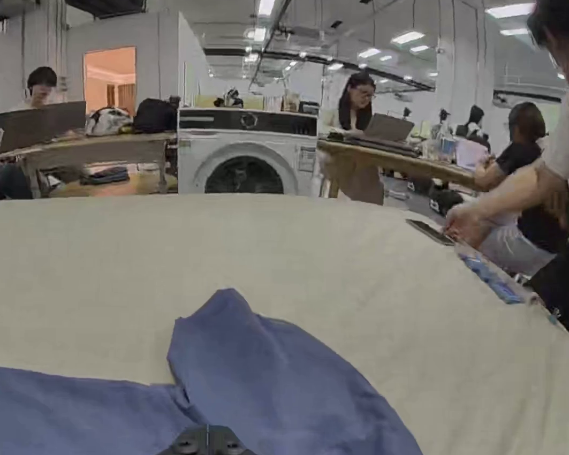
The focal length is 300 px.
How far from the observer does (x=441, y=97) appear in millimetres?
5560

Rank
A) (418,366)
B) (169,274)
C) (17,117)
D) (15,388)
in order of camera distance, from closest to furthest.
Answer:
(15,388)
(418,366)
(169,274)
(17,117)

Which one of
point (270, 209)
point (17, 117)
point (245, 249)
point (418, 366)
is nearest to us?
point (418, 366)

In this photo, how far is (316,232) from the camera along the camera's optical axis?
67.4 cm

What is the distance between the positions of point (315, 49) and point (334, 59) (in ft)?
1.829

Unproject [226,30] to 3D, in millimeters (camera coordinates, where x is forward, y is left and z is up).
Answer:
(6650, 1088, 4960)

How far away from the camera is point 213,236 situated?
1.884 feet

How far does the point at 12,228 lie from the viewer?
0.532 m

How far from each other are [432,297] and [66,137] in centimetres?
157.3

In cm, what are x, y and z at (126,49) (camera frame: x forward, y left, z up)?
(490.7, 277.0, 370.9)

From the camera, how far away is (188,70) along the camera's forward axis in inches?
234.71

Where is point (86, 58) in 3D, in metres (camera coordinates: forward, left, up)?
(4.755, 3.592, 3.705)

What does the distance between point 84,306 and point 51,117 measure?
1.471 m

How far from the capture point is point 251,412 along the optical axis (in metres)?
0.215

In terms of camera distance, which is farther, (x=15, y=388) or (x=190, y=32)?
(x=190, y=32)

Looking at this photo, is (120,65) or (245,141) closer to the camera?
(245,141)

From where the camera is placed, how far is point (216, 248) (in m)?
0.525

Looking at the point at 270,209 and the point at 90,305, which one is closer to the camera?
the point at 90,305

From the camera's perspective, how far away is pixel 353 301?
1.385 feet

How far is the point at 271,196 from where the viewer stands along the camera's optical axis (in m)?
0.952

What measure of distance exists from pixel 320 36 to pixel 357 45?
101.6 cm

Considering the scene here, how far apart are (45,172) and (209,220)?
1.475 m

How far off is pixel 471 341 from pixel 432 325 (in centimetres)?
6.8
